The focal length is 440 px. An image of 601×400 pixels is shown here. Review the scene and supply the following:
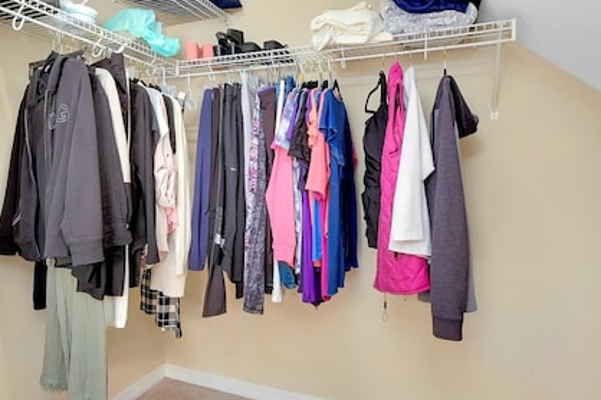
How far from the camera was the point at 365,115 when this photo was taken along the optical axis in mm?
2186

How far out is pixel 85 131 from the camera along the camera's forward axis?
1370mm

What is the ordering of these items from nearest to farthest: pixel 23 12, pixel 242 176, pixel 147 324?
pixel 23 12 → pixel 242 176 → pixel 147 324

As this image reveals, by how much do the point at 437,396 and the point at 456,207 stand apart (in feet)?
3.38

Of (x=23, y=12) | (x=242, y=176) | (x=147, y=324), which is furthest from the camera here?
(x=147, y=324)

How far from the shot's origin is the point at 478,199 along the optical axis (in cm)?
209

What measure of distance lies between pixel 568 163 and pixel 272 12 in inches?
61.2

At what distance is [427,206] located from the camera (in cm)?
178

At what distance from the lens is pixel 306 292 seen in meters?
1.89

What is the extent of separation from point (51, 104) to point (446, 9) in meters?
1.53

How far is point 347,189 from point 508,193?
0.71 m

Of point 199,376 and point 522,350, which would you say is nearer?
point 522,350

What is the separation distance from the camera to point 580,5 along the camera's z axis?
156 centimetres

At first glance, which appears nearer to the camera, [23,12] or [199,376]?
[23,12]

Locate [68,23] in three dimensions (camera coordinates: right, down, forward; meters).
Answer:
(-0.87, -0.66, 1.56)

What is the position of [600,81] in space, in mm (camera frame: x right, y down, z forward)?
(1171, -472, 1854)

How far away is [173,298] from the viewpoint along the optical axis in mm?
1985

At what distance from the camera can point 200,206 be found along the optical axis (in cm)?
194

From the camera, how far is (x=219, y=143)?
1.93 m

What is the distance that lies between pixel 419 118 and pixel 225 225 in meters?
0.91

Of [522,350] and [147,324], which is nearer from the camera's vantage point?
[522,350]

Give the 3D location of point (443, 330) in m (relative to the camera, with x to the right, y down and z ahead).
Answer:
(0.51, 0.47, 1.69)

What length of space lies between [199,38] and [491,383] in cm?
229
